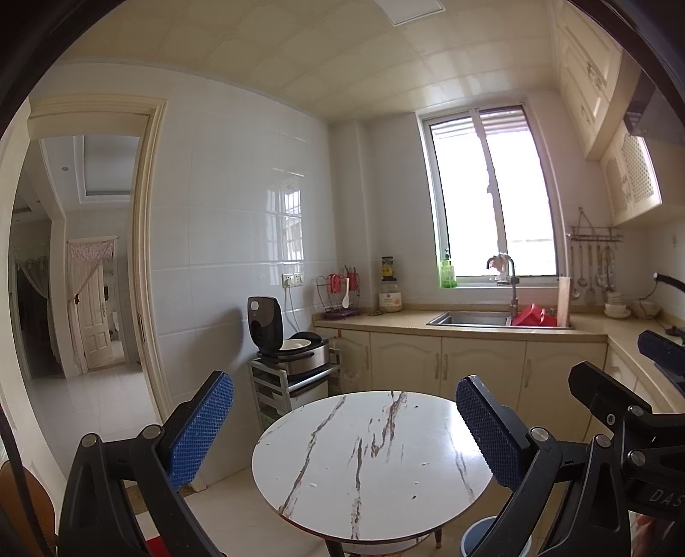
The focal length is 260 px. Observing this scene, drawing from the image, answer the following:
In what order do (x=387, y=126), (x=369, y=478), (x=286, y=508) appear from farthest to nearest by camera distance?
(x=387, y=126) > (x=369, y=478) > (x=286, y=508)

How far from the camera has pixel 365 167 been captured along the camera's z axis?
205.0 cm

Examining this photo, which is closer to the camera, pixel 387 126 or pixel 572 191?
pixel 572 191

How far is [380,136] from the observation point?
6.760ft

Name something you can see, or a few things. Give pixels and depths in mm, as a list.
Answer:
- round marble table (368, 463): 501 mm

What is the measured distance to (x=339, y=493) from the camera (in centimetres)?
41.2

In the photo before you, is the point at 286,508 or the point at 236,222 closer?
the point at 286,508

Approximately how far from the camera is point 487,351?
1.27 metres

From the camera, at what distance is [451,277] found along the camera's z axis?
190.7cm

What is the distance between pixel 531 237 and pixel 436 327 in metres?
1.01

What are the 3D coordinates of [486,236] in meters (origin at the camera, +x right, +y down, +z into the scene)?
(1.025, -0.448, 1.799)

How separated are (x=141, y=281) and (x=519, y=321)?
188.7cm

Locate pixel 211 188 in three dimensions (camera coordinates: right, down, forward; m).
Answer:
(-0.711, -0.601, 1.330)

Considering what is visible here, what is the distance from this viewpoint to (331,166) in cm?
211.8

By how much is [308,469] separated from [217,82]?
2044mm

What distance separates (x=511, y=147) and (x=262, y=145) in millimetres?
1774

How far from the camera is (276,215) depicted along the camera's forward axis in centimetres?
168.1

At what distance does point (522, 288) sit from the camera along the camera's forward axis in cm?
155.0
